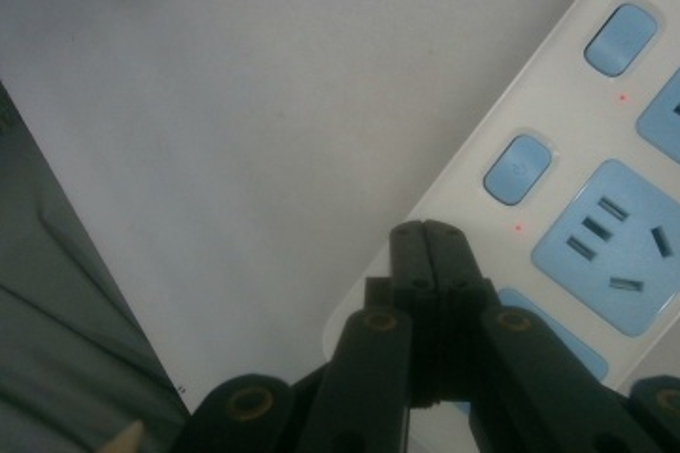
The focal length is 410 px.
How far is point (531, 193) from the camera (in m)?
0.106
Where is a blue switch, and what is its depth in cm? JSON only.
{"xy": [622, 38], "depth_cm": 10.4}
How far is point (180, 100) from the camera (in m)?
0.150
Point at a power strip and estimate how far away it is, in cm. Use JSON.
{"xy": [609, 185], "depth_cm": 10.4}
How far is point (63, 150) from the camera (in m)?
0.156
